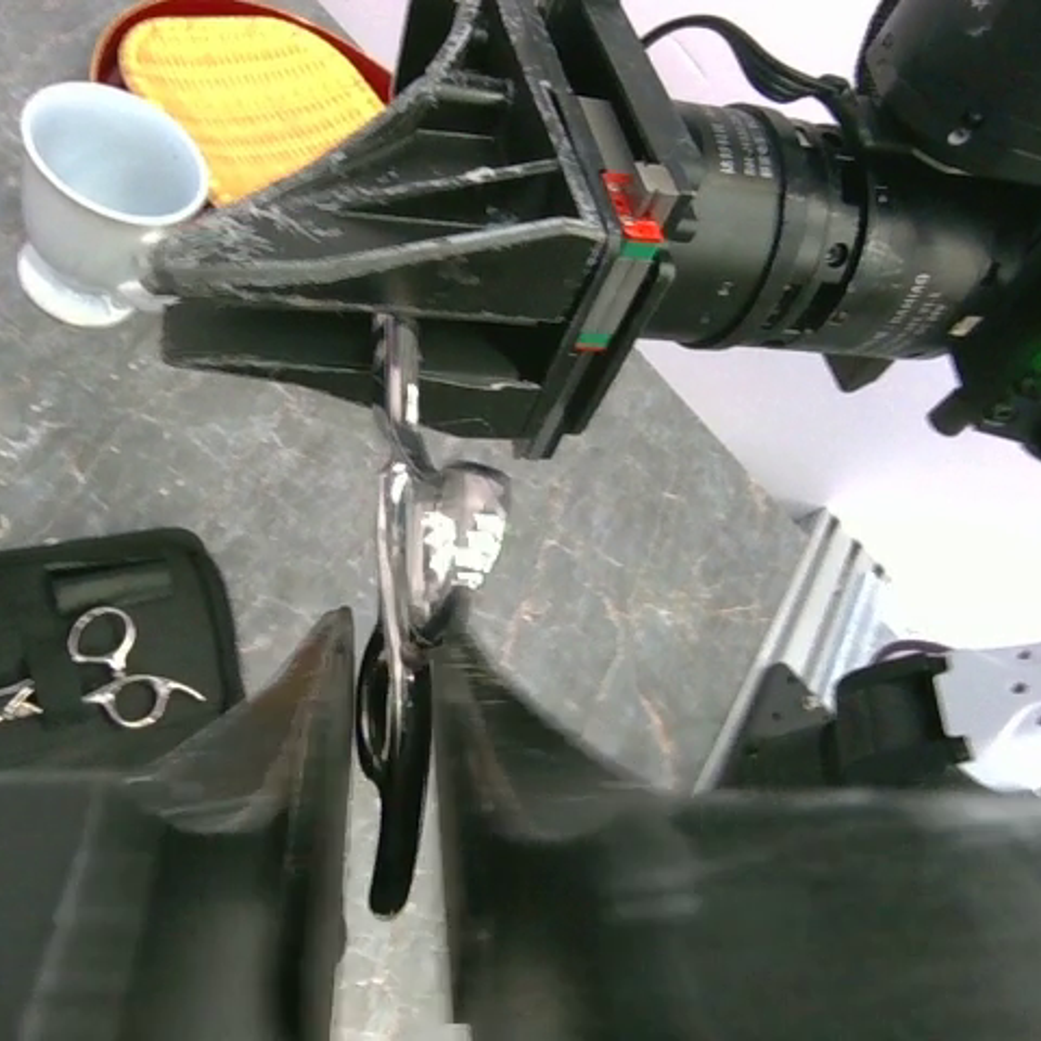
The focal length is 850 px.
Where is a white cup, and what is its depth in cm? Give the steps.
Pixel: (113, 168)
Opposite edges: (111, 324), (114, 88)
Apparent size = sqrt((114 - 111)^2 + (324 - 88)^2) = 236 px
True size: about 11.9 cm
Depth = focal length * true size / apparent size = 850 * 11.9 / 236 = 42.9 cm
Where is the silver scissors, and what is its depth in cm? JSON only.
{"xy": [11, 703], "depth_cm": 34.7}
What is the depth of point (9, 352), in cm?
43.2
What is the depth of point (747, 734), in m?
0.569
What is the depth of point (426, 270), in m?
0.157
